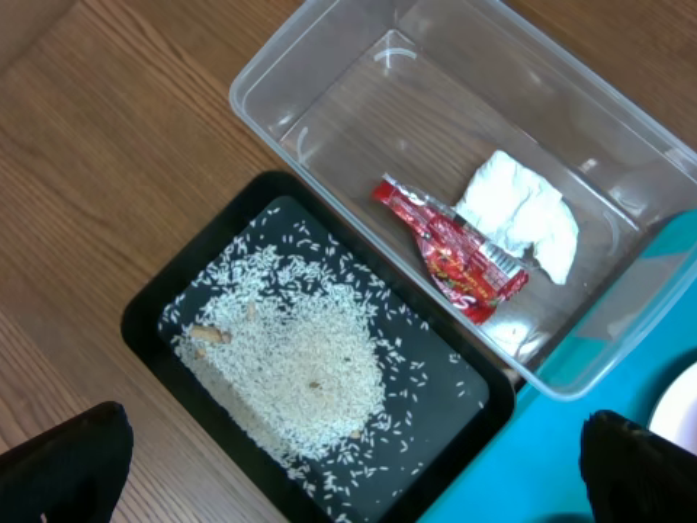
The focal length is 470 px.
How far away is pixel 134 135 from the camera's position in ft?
1.47

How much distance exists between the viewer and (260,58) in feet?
1.11

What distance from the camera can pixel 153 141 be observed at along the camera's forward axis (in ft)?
1.46

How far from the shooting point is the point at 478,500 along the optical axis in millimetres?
371

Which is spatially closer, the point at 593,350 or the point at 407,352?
the point at 593,350

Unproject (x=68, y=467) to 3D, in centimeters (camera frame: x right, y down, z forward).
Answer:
(-4.5, 3.3, 7.6)

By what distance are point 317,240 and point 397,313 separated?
9.3 centimetres

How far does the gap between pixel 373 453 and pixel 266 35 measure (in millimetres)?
394

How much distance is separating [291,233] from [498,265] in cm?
17.7

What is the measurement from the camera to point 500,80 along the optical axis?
0.39 metres

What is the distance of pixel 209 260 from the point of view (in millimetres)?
418

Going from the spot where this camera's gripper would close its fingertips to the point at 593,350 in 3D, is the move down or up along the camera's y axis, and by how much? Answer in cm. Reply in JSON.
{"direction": "down", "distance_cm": 2.6}

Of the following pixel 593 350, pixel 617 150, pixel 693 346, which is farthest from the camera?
pixel 693 346

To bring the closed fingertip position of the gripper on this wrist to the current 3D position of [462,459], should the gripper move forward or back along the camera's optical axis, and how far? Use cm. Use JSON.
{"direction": "forward", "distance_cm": 26.6}

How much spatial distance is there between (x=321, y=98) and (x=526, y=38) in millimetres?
182

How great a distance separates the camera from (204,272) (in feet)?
1.37

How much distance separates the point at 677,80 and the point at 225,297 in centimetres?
44.8

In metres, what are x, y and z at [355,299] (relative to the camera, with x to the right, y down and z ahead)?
(0.006, 0.033, 0.403)

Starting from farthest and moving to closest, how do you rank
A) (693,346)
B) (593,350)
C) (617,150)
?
(693,346)
(617,150)
(593,350)

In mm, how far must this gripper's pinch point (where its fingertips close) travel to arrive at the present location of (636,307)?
283

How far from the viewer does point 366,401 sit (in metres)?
0.39

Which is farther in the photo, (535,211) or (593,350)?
(535,211)

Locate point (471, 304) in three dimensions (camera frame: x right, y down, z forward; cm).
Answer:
(9.4, 3.3, 36.0)

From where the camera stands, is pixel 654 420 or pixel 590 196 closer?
pixel 654 420

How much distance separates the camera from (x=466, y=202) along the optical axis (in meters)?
0.38

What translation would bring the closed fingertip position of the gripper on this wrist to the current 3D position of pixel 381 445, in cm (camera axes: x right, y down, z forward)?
(2.5, 11.6, 28.8)

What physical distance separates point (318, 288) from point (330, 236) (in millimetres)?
47
